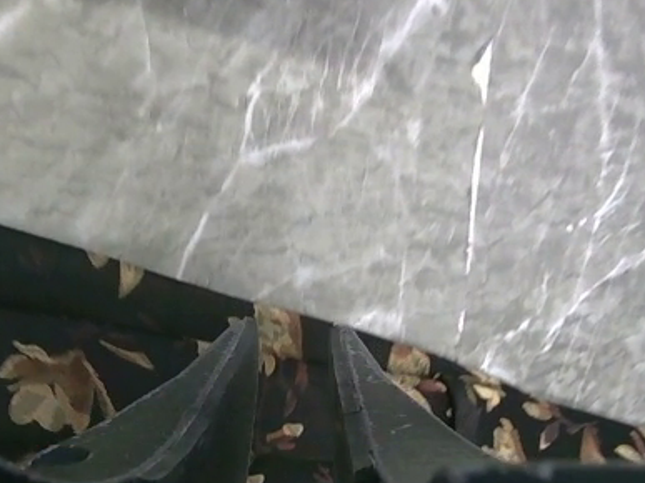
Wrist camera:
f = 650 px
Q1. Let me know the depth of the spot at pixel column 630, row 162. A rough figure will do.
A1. 34 centimeters

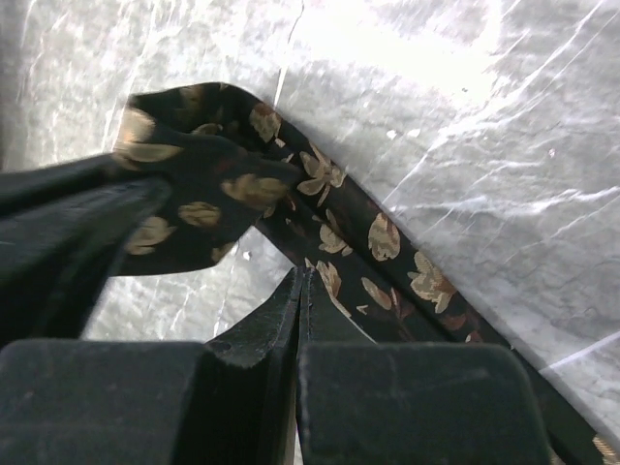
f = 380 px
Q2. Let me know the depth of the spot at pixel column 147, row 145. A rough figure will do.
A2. 13 centimeters

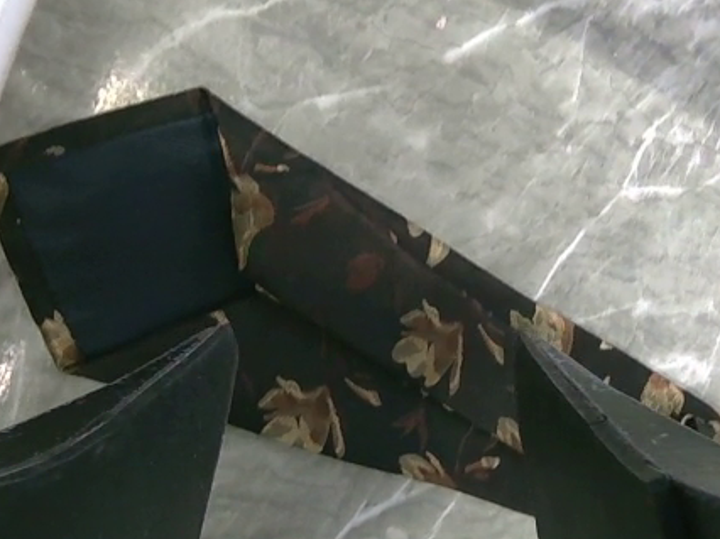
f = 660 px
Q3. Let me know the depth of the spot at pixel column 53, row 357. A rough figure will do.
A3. 17 centimeters

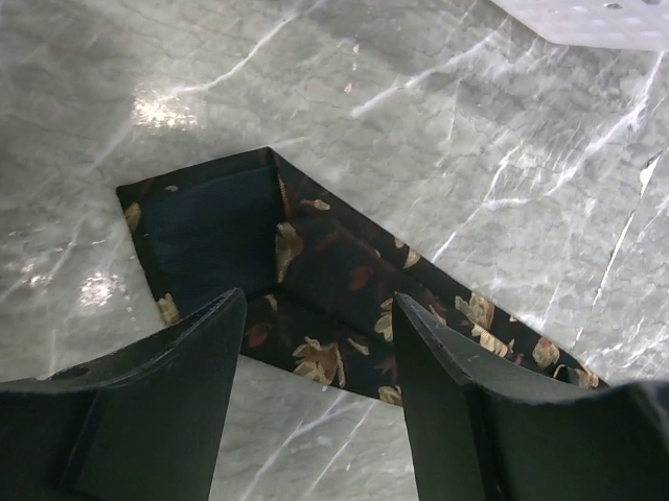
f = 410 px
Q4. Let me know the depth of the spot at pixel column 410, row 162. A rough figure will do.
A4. 19 centimeters

